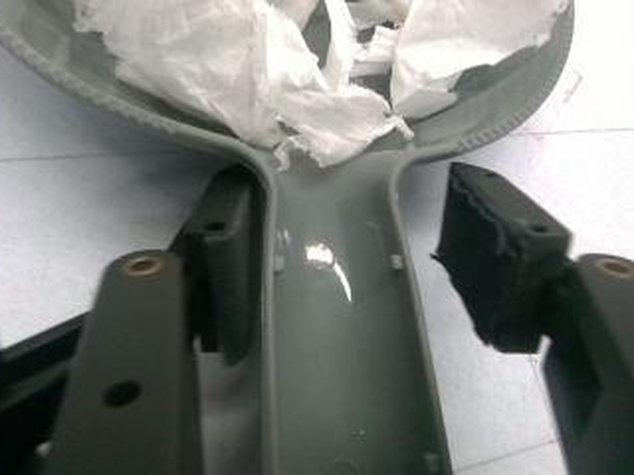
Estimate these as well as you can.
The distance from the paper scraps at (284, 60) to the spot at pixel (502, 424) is 10.4 cm.
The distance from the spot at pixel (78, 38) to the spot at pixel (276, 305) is 7.6 cm.
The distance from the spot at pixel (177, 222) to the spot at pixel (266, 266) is 3.9 cm.
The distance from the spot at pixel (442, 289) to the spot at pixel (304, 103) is 6.2 cm.
